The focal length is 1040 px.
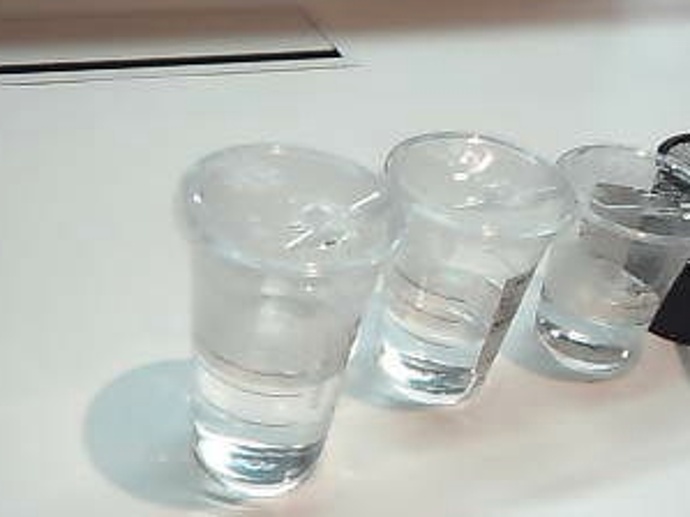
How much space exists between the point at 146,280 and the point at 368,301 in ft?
0.71

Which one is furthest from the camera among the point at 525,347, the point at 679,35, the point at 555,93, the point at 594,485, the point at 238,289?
the point at 679,35

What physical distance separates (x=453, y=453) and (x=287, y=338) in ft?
0.52

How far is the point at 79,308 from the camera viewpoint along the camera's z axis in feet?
1.91

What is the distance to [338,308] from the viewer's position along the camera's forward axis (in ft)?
1.37

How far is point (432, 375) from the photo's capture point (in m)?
0.55

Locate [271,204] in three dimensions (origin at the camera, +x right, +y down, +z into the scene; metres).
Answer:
(-0.030, -0.022, 0.424)

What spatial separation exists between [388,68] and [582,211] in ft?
1.25

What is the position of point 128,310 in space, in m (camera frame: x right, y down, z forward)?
(-0.123, 0.029, 0.589)

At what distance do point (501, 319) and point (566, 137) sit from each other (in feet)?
1.15

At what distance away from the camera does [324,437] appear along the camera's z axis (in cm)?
49.5

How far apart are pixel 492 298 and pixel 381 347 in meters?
0.08

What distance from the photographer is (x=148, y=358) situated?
1.835 feet

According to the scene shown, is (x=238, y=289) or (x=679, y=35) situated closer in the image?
(x=238, y=289)

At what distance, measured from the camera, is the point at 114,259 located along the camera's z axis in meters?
0.62

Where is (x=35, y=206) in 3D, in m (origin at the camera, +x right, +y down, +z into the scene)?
(-0.193, -0.032, 0.655)

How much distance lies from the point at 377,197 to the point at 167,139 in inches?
13.50

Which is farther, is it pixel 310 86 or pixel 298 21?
pixel 298 21

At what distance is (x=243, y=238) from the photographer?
0.40m

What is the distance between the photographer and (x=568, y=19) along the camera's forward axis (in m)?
1.05

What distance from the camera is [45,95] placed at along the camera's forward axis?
769 mm

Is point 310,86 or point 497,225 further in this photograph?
point 310,86

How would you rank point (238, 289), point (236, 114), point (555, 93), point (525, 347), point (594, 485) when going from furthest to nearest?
1. point (555, 93)
2. point (236, 114)
3. point (525, 347)
4. point (594, 485)
5. point (238, 289)
